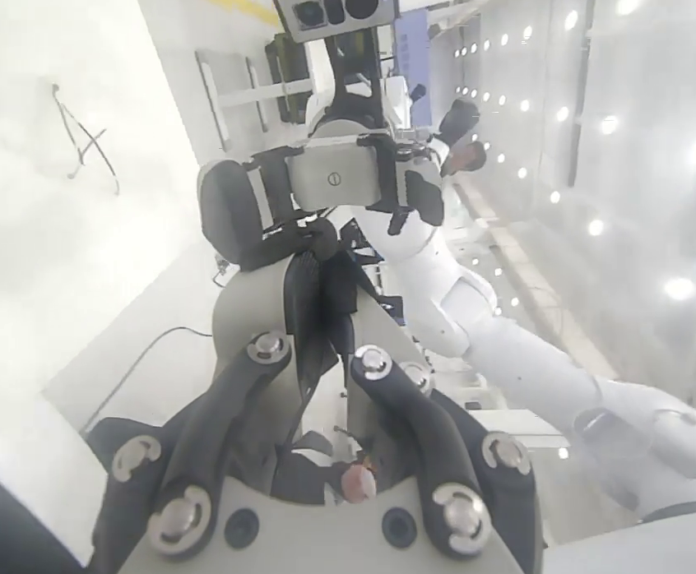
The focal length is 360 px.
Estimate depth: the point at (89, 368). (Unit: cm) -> 106.4 centimeters
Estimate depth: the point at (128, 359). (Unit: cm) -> 121.3 centimeters
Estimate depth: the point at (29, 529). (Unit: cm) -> 56.3 centimeters
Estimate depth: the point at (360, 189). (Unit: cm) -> 23.0 centimeters
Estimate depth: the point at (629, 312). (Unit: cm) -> 488.3 centimeters
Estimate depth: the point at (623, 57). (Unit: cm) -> 440.6 centimeters
